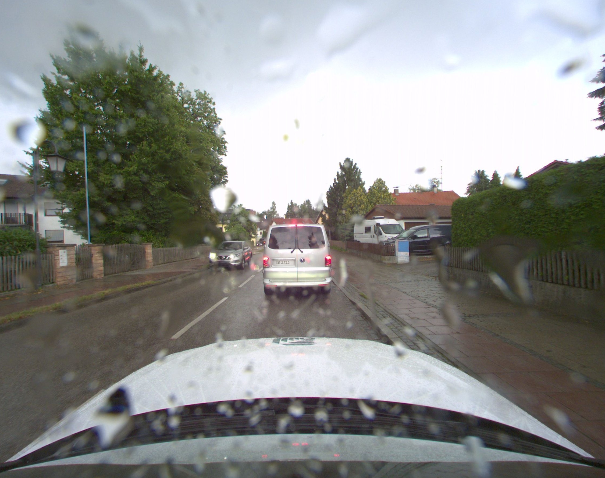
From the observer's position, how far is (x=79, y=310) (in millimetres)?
5747

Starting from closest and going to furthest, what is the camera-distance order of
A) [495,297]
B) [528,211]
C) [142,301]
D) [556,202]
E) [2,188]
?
1. [556,202]
2. [528,211]
3. [495,297]
4. [142,301]
5. [2,188]

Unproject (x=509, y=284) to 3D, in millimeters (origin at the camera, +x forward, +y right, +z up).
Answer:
(5732, 4366, -939)

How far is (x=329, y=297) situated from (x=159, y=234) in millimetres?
13774

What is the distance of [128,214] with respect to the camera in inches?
511

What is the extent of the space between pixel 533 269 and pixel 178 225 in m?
18.6

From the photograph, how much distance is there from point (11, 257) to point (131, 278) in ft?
12.9

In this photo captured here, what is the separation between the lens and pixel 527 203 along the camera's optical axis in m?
5.35

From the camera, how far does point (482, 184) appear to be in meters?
56.5

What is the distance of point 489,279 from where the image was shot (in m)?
6.35

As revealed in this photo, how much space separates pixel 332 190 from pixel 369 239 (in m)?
13.6

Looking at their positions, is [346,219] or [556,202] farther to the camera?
[346,219]

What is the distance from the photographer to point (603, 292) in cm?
408

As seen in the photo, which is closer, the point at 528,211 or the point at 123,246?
the point at 528,211

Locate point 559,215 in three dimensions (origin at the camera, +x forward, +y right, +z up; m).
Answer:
(4.74, 4.44, 0.40)

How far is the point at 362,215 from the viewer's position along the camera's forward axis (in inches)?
1083

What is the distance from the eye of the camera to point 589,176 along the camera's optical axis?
169 inches

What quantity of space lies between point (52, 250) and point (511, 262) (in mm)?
13397

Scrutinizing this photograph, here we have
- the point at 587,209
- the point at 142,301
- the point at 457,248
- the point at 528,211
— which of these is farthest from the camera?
the point at 457,248

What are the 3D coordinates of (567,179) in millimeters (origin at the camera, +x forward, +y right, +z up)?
(4615, 4448, 988)

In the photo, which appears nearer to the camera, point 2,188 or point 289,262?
point 289,262

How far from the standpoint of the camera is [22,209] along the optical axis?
24.6 metres

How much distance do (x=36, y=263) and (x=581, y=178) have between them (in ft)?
43.8
